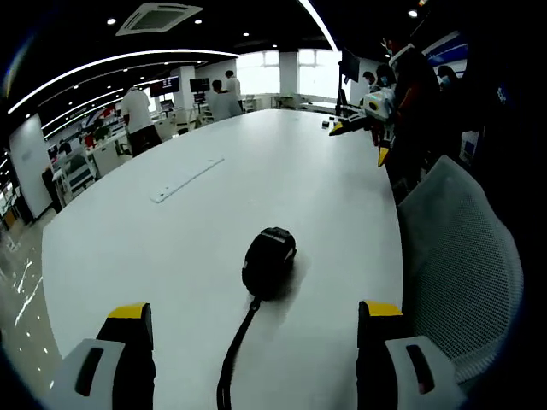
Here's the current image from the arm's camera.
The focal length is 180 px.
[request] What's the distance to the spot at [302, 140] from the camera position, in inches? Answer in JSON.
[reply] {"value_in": 30.5}
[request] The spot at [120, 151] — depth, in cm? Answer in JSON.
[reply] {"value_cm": 235.8}
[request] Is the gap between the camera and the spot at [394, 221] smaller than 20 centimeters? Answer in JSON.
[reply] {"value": false}
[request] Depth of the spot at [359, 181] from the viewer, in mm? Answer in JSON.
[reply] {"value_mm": 483}
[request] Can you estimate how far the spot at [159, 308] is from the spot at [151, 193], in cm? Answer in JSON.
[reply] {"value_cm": 37.5}
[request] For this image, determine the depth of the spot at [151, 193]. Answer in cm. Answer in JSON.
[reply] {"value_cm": 47.0}
